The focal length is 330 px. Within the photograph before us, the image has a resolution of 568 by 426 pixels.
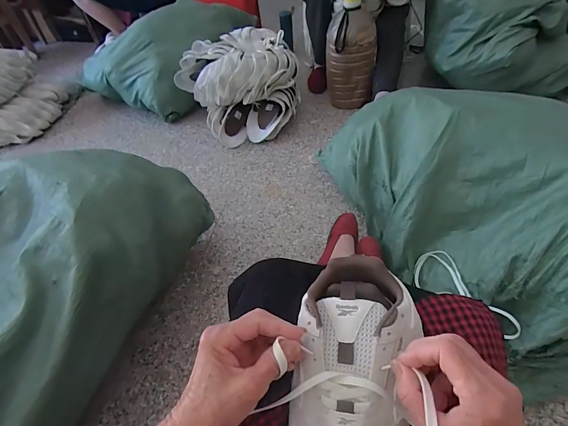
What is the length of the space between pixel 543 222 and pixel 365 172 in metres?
0.375

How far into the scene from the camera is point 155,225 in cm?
67.8

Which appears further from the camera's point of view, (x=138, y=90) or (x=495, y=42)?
(x=138, y=90)

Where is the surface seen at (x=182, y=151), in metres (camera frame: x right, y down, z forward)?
(-0.404, -0.245, 1.320)

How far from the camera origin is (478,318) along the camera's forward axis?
1.229 ft

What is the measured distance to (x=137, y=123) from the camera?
1494mm

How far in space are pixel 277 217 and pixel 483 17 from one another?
97.6cm

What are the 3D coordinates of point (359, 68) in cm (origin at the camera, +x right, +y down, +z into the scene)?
(29.6, -56.3, 129.5)

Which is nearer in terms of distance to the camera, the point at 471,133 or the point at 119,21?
the point at 471,133

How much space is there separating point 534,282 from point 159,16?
1.594 metres

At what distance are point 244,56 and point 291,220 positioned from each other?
63.2 centimetres

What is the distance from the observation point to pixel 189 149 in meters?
1.318

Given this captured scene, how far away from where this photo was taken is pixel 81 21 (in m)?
2.057

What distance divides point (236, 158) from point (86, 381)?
33.82 inches

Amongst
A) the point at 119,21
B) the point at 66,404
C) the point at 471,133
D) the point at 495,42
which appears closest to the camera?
the point at 66,404

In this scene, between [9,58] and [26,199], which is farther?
[9,58]

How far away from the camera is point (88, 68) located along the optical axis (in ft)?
4.616

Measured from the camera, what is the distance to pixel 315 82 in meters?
1.529

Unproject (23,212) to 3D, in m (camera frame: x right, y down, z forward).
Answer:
(-0.480, -0.001, 0.612)

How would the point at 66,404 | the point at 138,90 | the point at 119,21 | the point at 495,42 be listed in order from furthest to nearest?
the point at 119,21
the point at 138,90
the point at 495,42
the point at 66,404

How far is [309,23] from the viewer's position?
1375mm

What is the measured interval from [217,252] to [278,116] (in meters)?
0.614

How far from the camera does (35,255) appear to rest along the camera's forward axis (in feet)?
1.843
